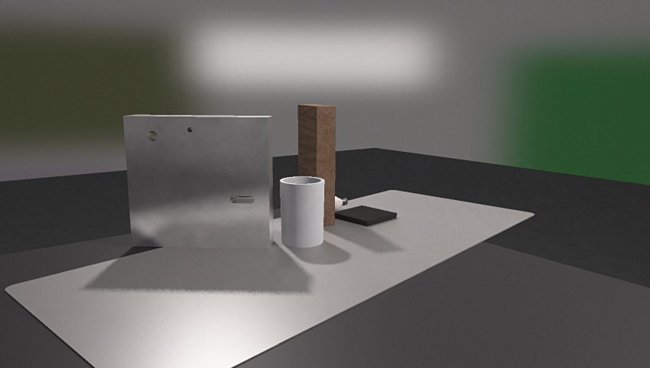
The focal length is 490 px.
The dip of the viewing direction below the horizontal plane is 11°.
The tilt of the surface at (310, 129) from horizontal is 90°.
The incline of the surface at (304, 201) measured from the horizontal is 89°.
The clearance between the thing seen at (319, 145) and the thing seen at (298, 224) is 4.2 centimeters.
